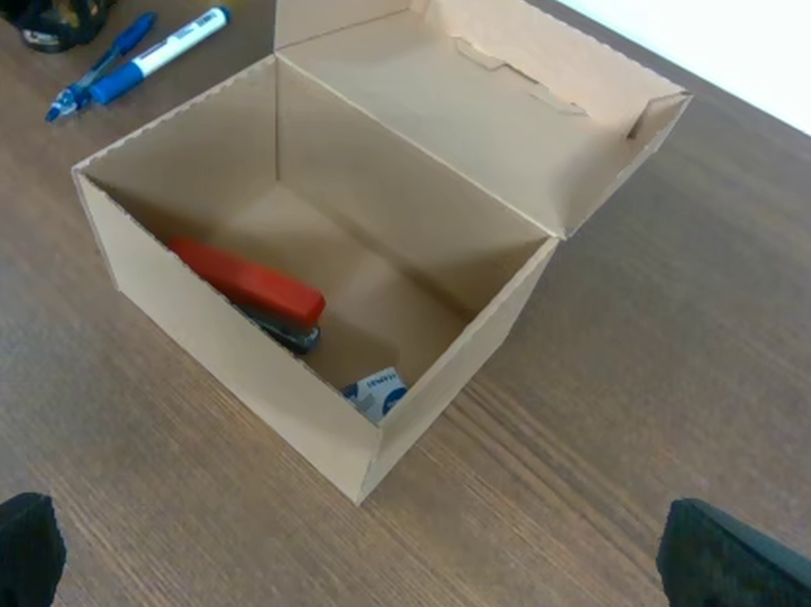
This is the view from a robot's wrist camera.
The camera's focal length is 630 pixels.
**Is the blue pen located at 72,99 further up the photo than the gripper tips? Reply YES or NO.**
YES.

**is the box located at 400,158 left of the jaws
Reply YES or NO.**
NO

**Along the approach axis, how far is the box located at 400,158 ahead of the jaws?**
I'd say 10.5 in.

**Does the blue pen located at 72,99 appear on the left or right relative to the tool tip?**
For the blue pen located at 72,99, it's left.

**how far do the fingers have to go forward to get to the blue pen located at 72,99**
Approx. 15.5 in.

